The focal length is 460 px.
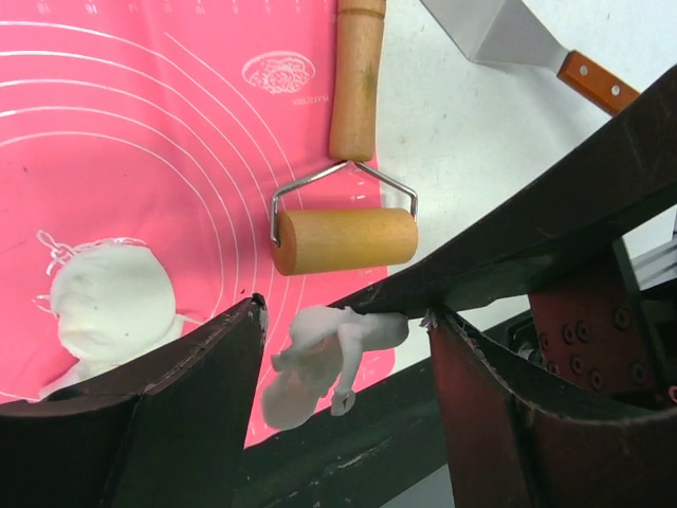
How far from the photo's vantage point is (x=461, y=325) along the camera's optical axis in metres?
0.116

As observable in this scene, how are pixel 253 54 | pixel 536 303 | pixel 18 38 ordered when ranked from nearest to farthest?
pixel 536 303
pixel 18 38
pixel 253 54

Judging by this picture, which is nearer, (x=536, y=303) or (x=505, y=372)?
(x=505, y=372)

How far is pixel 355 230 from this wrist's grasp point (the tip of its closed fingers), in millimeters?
142

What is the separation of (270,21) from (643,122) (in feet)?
0.750

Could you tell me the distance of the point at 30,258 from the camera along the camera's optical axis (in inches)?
9.19

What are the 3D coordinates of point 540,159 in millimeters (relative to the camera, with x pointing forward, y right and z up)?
(426, 192, 90)

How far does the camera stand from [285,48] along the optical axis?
0.901 ft

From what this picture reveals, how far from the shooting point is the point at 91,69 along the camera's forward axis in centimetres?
22.8

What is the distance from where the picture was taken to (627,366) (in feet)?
0.399

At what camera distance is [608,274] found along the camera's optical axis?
0.126m

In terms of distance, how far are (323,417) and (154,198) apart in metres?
0.210

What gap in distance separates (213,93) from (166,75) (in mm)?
26

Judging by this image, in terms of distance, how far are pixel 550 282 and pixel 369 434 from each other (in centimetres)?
28.6

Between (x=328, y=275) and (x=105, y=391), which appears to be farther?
(x=328, y=275)

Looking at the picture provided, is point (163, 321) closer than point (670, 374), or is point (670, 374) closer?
point (670, 374)

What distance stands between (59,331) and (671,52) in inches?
25.54

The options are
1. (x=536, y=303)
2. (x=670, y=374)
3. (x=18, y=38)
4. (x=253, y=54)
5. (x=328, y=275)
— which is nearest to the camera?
(x=670, y=374)

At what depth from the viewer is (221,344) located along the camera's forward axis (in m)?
0.108

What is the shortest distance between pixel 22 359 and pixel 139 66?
162 mm

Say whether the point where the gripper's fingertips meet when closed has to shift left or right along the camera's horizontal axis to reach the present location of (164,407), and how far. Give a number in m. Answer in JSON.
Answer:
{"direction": "left", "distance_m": 0.032}

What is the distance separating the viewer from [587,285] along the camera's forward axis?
135mm

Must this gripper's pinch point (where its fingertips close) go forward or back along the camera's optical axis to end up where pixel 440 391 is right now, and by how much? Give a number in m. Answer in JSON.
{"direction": "back", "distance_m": 0.023}

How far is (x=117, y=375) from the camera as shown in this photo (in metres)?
0.088

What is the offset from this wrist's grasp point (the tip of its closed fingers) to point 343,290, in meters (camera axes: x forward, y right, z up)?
(0.191, 0.002, -0.008)

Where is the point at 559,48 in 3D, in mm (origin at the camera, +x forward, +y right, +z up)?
(351, 174, 162)

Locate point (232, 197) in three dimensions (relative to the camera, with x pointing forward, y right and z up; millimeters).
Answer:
(280, -63, 34)
